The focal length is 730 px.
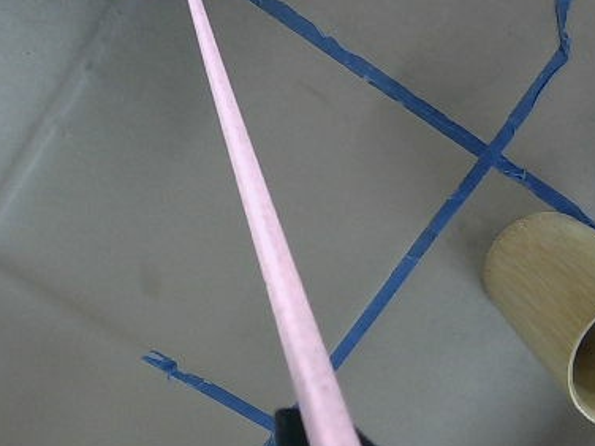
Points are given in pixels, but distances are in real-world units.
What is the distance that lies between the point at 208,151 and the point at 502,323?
23.7 centimetres

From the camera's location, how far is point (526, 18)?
453mm

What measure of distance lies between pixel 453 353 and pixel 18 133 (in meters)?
0.327

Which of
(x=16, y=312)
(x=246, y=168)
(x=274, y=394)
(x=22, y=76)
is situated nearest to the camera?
(x=246, y=168)

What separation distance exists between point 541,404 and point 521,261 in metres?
0.139

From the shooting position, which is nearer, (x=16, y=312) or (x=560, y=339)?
(x=560, y=339)

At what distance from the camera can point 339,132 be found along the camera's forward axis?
465 mm

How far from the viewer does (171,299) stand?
19.32 inches

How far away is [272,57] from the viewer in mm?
447

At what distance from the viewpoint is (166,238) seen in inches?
18.78

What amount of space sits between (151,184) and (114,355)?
0.124m

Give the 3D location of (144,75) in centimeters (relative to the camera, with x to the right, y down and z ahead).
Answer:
(-9.4, -9.1, 44.3)

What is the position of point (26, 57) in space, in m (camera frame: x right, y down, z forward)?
(-0.165, -0.100, 0.434)

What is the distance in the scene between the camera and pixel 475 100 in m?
0.467

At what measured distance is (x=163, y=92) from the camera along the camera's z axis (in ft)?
1.469

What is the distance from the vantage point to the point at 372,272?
497 mm

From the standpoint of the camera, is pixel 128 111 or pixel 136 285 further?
pixel 136 285

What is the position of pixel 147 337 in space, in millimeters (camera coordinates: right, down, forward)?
(-102, 78, 498)

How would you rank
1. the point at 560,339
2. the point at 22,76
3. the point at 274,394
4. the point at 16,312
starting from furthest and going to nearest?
the point at 274,394
the point at 16,312
the point at 22,76
the point at 560,339

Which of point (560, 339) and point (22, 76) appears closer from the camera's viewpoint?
point (560, 339)

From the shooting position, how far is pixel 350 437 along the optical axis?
0.142 metres

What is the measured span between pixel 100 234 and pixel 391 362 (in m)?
0.219
